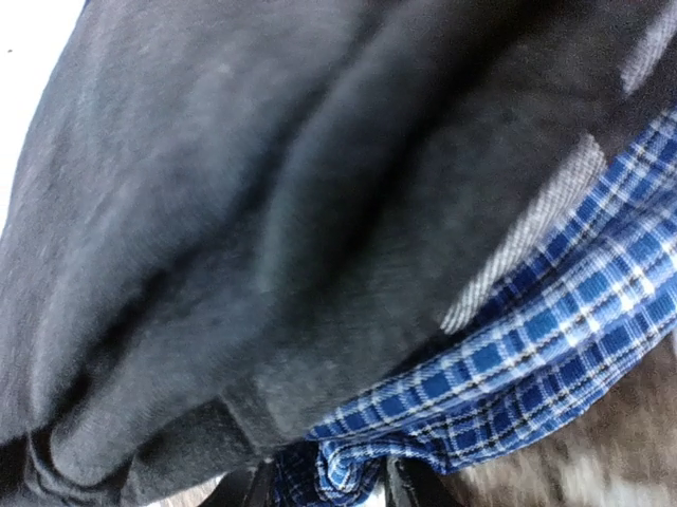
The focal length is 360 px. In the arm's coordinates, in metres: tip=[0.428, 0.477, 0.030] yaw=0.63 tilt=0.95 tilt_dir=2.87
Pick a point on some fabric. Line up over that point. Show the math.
Fabric: at (579, 312)
Where the gripper would land: (330, 437)
Error right in the picture ≈ 0.065 m
Error up in the picture ≈ 0.030 m
Picture right, in the arm's axes = (cos(yaw), sin(yaw)) = (cos(0.63), sin(0.63)) = (0.808, 0.589)
Picture up, in the arm's axes = (-sin(yaw), cos(yaw)) = (-0.589, 0.808)
Move = error right × picture right + error up × picture up = 0.065 × (0.808, 0.589) + 0.030 × (-0.589, 0.808) = (0.035, 0.063) m
New position = tip + move = (0.428, 0.477) + (0.035, 0.063) = (0.463, 0.540) m
Length of the move = √(0.035² + 0.063²) = 0.072 m
Lined up before the move (within 0.02 m)? 0.072 ≥ 0.02, so no
